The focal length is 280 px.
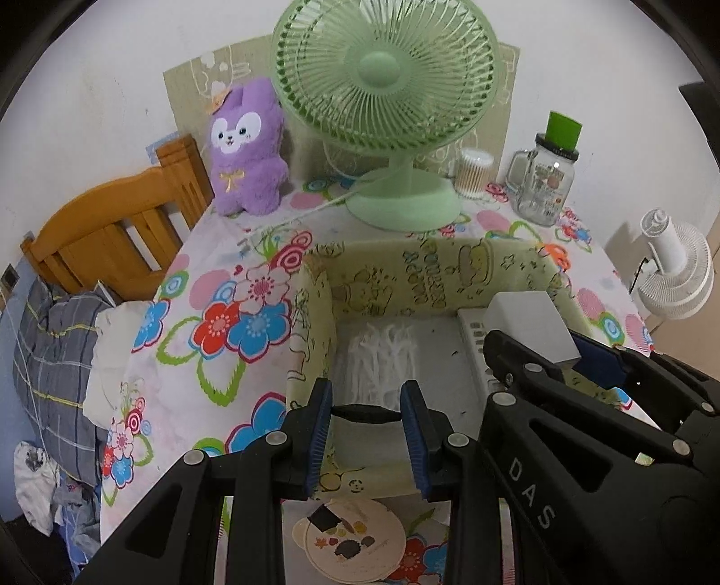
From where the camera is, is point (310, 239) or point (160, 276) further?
point (160, 276)

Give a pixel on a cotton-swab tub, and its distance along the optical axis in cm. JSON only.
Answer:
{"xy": [472, 173], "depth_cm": 37.4}

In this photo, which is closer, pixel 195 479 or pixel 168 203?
pixel 195 479

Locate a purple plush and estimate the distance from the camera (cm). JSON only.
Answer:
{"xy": [247, 149], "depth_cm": 31.9}

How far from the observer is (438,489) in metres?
0.060

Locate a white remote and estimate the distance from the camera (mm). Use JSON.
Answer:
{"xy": [472, 333], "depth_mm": 226}

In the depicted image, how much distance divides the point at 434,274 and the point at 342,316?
8.7 centimetres

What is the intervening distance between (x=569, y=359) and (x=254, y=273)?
324 millimetres

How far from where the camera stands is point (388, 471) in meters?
0.106

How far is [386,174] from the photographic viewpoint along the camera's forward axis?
36.2cm

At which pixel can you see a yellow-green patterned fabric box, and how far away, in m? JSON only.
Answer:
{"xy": [314, 311], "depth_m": 0.180}

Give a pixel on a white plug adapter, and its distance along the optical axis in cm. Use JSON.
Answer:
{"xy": [531, 320], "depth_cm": 12.0}

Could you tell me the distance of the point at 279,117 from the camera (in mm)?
317

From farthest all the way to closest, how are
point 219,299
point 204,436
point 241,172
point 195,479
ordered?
1. point 241,172
2. point 219,299
3. point 204,436
4. point 195,479

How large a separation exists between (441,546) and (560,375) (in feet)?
0.552

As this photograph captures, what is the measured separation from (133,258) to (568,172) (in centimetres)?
96.0

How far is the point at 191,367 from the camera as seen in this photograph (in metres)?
0.245

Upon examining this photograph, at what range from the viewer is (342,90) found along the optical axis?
0.184 metres

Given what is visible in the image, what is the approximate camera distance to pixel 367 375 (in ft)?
0.702

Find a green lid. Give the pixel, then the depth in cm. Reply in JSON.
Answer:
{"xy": [563, 132], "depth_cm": 24.3}

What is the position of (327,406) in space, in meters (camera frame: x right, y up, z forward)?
(-0.015, -0.038, 0.110)

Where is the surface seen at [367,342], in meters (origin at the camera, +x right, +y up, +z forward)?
(0.003, -0.023, 0.227)

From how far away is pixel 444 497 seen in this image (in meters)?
0.062
